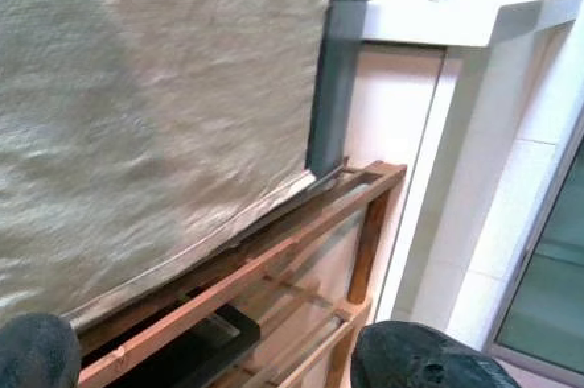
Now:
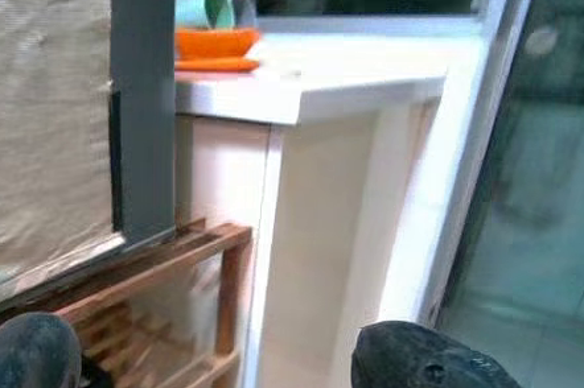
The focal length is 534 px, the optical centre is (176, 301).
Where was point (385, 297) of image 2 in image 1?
[480, 243]
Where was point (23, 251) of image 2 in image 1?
[242, 188]
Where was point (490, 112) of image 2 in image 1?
out of view
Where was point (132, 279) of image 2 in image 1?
[316, 220]
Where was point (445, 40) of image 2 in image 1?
out of view
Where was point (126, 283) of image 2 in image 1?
[313, 224]
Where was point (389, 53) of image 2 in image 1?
out of view
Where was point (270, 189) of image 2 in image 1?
[430, 123]
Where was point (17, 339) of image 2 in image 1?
on the gripper
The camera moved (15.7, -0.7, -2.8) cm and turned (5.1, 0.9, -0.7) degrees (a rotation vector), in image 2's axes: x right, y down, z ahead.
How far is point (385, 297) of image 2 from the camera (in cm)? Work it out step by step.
Same point in image 1: (480, 243)
Lens distortion: small
With the camera's turn undone = (480, 243) rotated by (-5.1, -0.9, 0.7) degrees = (468, 295)
Shift in x = 468 - 385 = 83 px
Pixels from centre = 468 - 176 = 292 px
Depth = (focal length * move right - pixels from centre * move ahead) / shift = (534 * 15.7 - 292 * (-2.8)) / 83 = (8383.8 - (-817.6)) / 83 = 9201.4 / 83 = 110.9 cm
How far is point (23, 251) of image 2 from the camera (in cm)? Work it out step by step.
Same point in image 1: (242, 188)
Lens distortion: small
With the camera's turn undone = (242, 188) rotated by (-5.1, -0.9, 0.7) degrees = (234, 238)
Shift in x = 234 - 23 = 211 px
Pixels from centre = 234 - 176 = 58 px
Depth = (focal length * move right - pixels from centre * move ahead) / shift = (534 * 15.7 - 58 * (-2.8)) / 211 = (8383.8 - (-162.4)) / 211 = 8546.2 / 211 = 40.5 cm
